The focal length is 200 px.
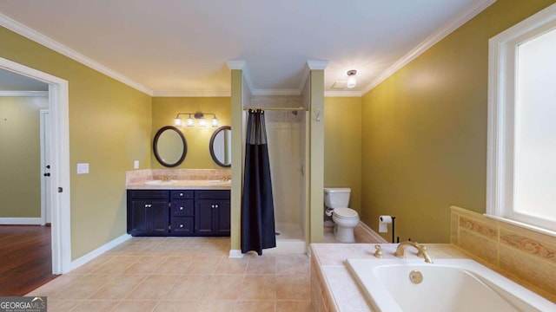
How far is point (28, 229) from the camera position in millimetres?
3201

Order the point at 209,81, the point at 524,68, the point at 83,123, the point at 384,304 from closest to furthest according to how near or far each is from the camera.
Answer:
the point at 384,304 < the point at 524,68 < the point at 83,123 < the point at 209,81

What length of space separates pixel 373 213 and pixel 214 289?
7.67 ft

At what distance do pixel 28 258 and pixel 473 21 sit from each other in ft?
16.4

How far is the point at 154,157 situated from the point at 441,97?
4.07 meters

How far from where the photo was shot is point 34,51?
1.82 metres

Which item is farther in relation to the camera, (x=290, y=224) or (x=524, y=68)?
(x=290, y=224)

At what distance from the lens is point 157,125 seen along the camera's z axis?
3.50 m

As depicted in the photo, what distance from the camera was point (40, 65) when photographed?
187 cm

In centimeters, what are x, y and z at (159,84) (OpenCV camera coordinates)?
(-189, -114, 313)

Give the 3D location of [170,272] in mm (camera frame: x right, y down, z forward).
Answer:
(-1153, 1256, 2111)

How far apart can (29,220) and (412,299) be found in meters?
5.53

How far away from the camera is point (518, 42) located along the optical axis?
3.93ft

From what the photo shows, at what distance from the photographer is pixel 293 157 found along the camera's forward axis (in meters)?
3.37

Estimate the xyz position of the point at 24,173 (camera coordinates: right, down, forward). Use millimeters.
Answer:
(-4308, 303, 3342)

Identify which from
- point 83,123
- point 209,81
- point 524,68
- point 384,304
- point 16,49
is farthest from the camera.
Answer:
point 209,81

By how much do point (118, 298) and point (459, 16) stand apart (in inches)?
144

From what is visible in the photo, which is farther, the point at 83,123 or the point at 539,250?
the point at 83,123

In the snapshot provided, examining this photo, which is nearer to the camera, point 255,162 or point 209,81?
point 255,162

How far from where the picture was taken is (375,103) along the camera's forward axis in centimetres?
287

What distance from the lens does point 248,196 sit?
2436 millimetres

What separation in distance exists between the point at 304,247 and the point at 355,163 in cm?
165

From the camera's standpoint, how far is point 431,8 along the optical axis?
1.47 m
